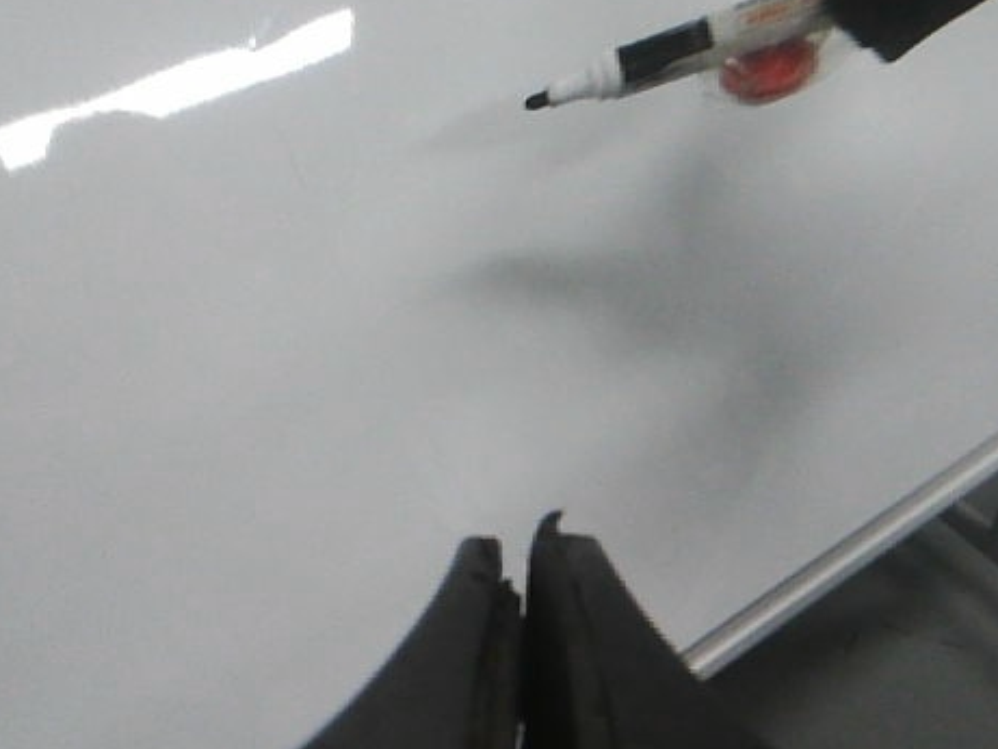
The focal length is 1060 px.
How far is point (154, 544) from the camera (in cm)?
35.1
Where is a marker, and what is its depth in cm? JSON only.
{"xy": [784, 14], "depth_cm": 30.2}
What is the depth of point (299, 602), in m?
0.376
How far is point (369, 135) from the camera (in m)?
0.369
